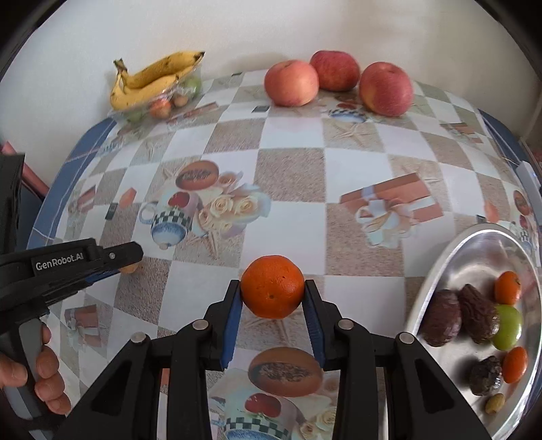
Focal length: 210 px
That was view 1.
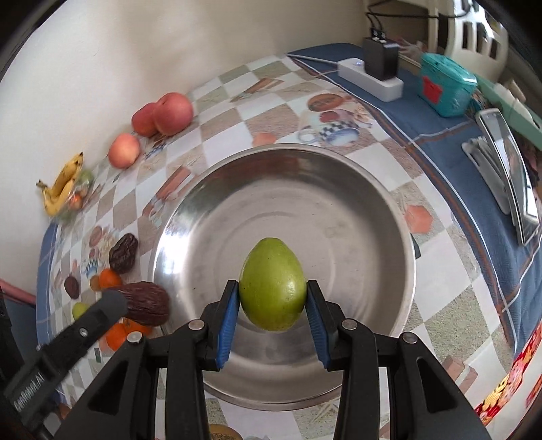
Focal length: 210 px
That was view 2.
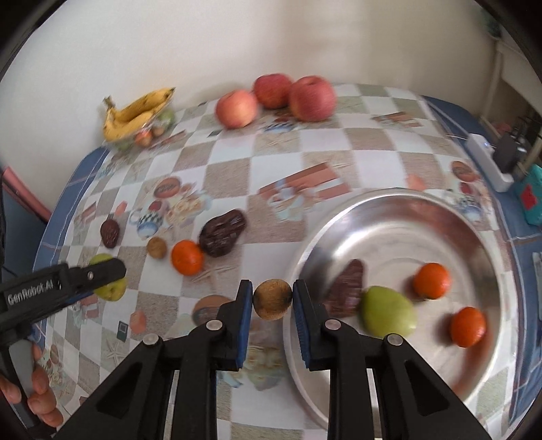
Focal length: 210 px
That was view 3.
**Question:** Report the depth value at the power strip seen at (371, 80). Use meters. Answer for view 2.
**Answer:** About 0.224 m.

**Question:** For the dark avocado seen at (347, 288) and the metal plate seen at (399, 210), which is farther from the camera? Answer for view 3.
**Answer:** It would be the metal plate.

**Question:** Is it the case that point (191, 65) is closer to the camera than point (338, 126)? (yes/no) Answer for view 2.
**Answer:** No

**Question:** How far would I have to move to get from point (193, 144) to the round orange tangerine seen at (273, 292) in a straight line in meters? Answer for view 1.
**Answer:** About 0.217 m, straight-line.

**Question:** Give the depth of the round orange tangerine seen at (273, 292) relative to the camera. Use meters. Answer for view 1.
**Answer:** The round orange tangerine seen at (273, 292) sits about 0.104 m away.

